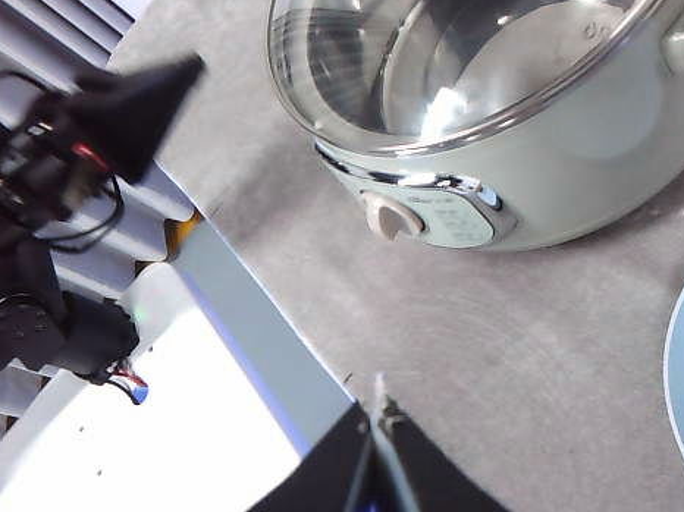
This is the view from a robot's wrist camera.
How far off is the spot at (449, 357) from the steamer at (539, 113) (centimeters)? Leave out the unit.
17.3
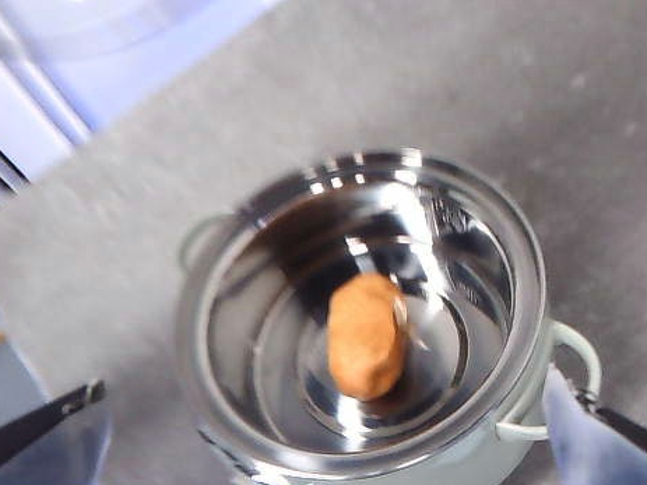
How far off is the potato at (366, 336) from the spot at (41, 108) (centimeters)? Leave out the unit.
110.2
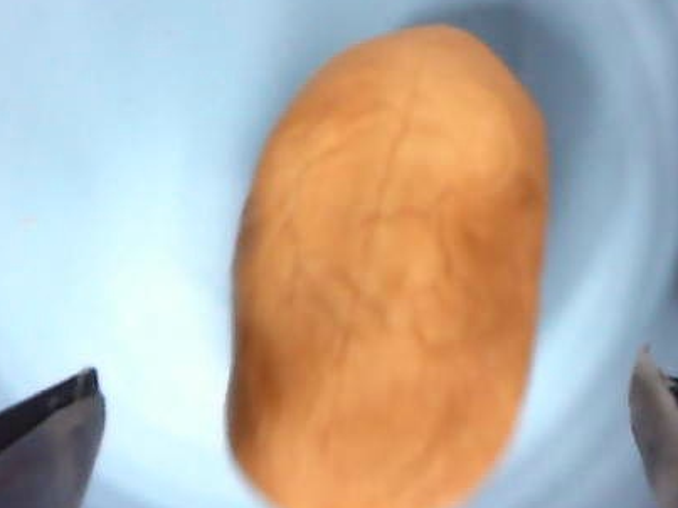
How far off is the potato at (394, 280) from the spot at (152, 290) (centimeters)? Leave out the unit.
8.0
